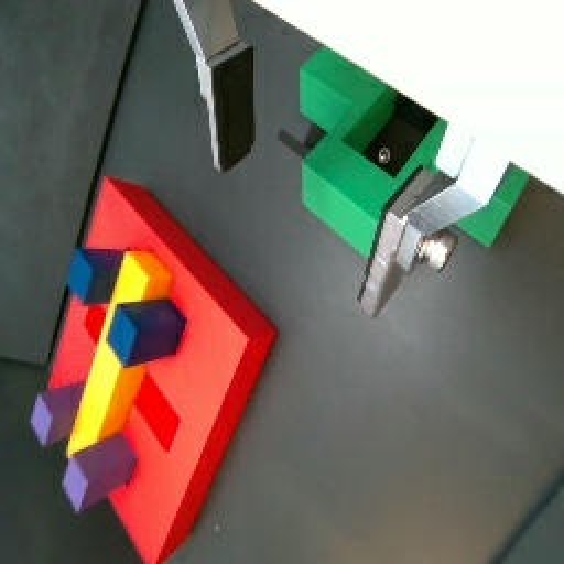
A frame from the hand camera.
(1) Which one is deeper in the image, pixel <349, 320> or pixel <510, 441>?
A) pixel <349, 320> B) pixel <510, 441>
Solution: A
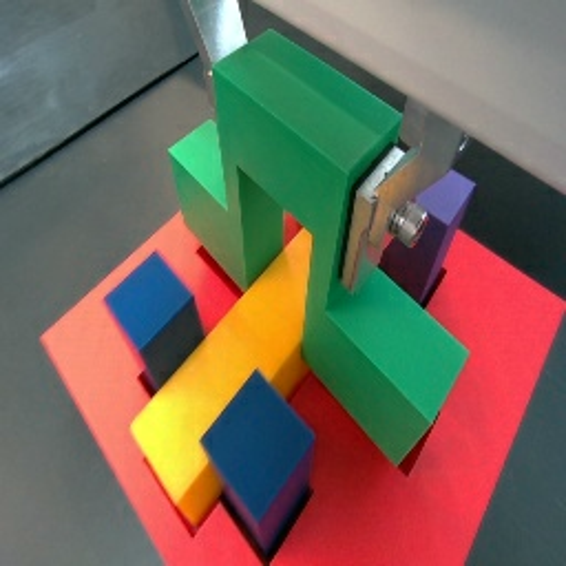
(2) Which one is deeper in the image, pixel <469, 520> or pixel <184, 177>?
A) pixel <184, 177> B) pixel <469, 520>
Solution: A
